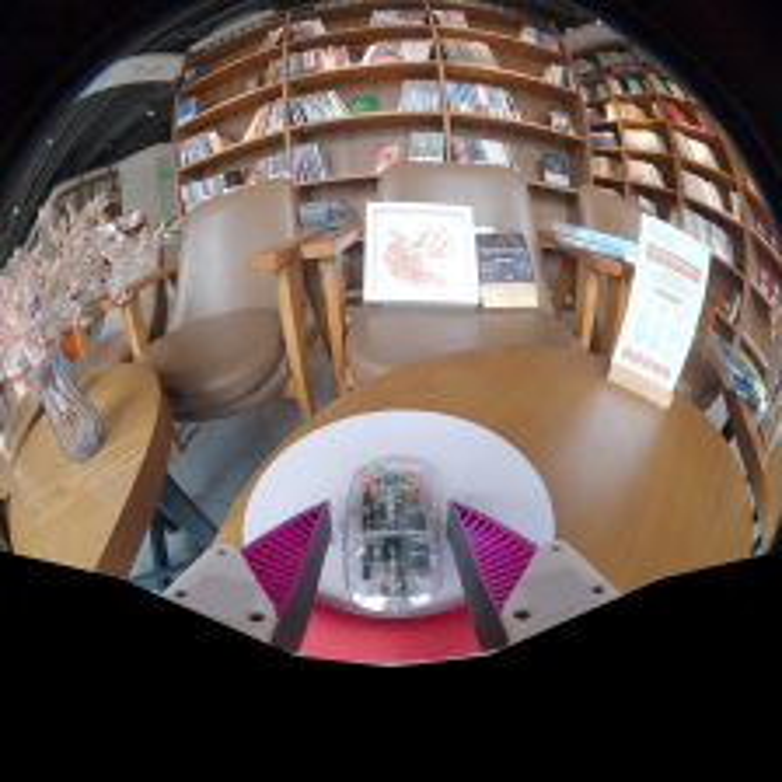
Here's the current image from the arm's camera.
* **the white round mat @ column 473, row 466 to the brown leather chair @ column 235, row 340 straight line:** 66.5cm
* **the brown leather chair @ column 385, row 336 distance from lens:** 63.3cm
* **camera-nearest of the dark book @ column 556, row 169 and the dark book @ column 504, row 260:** the dark book @ column 504, row 260
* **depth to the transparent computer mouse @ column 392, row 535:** 17.1cm
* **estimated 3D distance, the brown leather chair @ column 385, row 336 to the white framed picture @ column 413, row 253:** 28.9cm
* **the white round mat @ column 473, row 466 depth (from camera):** 24.3cm
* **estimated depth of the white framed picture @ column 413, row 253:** 75.6cm
